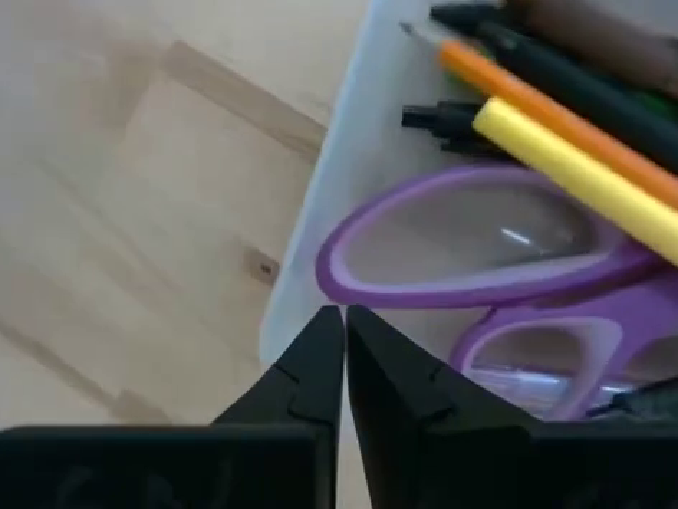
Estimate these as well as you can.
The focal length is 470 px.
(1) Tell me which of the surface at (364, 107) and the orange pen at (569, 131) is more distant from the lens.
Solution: The farther one is the surface at (364, 107).
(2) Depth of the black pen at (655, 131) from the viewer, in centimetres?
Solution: Approximately 11.7 cm.
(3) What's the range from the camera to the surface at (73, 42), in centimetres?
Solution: It's roughly 15.9 cm from the lens.
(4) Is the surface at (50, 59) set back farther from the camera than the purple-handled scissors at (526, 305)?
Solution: Yes
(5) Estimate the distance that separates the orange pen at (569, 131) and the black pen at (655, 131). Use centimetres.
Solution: Approximately 1.9 cm.
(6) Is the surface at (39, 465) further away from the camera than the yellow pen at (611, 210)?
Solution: No
